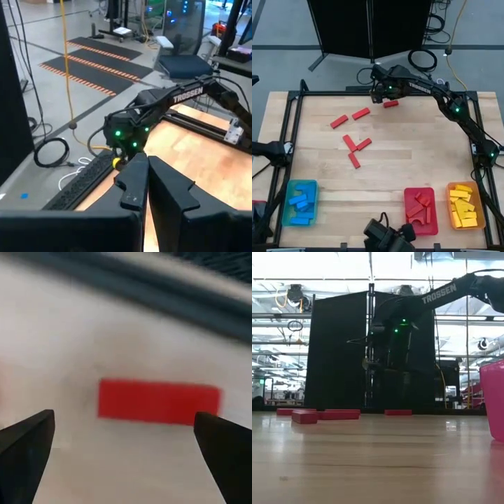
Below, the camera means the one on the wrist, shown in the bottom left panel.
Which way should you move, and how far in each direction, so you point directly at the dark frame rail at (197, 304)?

Right 0.043 m, then up 0.050 m.

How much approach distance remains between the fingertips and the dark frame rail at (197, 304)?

0.045 m.

